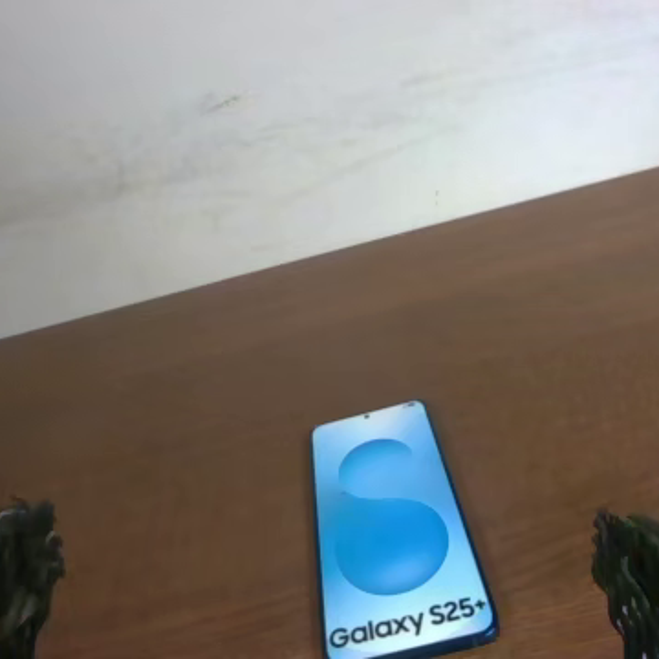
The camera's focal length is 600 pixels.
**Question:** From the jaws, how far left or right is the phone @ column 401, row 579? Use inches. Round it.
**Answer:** 1 in right

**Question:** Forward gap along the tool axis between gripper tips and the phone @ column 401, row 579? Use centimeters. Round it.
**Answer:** 12 cm

